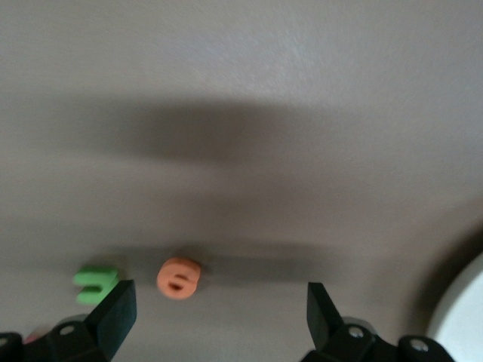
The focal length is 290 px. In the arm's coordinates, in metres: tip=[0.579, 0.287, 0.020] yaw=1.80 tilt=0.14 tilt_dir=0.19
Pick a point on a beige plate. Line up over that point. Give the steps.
Beige plate: at (464, 325)
Spot straight below the gripper: (226, 265)
Offset right in the picture: about 0.156 m
Offset up in the picture: about -0.043 m
Picture right, in the arm's axes = (cos(yaw), sin(yaw)) = (cos(1.80), sin(1.80)) = (-0.227, 0.974)
Picture up, in the arm's axes = (-sin(yaw), cos(yaw)) = (-0.974, -0.227)
Move = offset right * picture right + offset up * picture up = 0.156 * (-0.227, 0.974) + (-0.043) * (-0.974, -0.227) = (0.006, 0.162) m
New position = tip + move = (0.579, 0.287) + (0.006, 0.162) = (0.585, 0.449) m
Distance to move = sqrt(0.006^2 + 0.162^2) = 0.162 m
Lined up before moving (within 0.02 m)? 0.162 >= 0.02, so no
